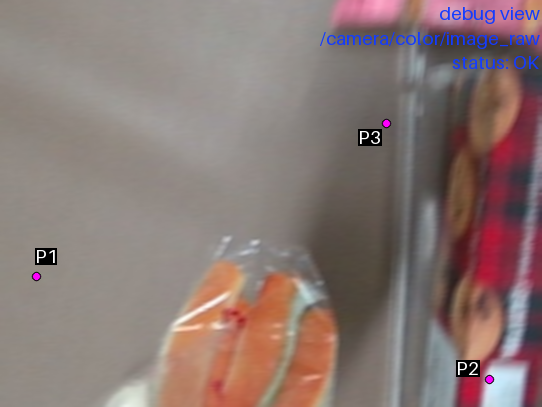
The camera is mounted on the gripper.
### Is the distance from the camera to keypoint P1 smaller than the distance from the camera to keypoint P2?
No.

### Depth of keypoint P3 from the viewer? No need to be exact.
438 mm.

